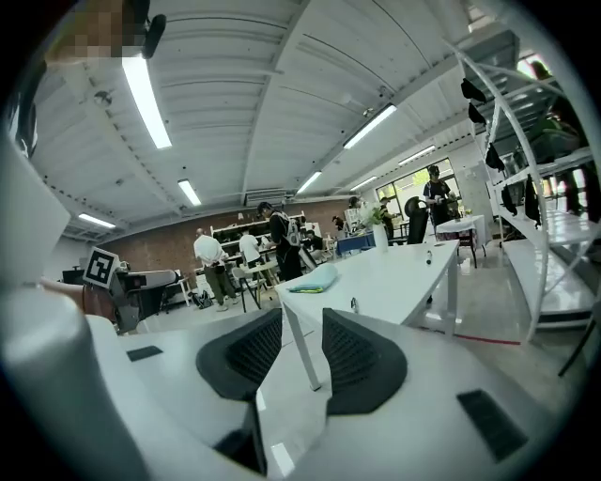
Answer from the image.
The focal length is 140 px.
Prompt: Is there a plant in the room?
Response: Yes, there is a green plant in a pale vase.

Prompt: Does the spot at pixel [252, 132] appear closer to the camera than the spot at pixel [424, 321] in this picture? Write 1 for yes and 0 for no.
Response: 0

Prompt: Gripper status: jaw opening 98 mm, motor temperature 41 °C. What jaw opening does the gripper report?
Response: The gripper reports a jaw opening of 98 mm.

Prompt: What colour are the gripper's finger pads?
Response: Black.

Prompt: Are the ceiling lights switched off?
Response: No, they're on.

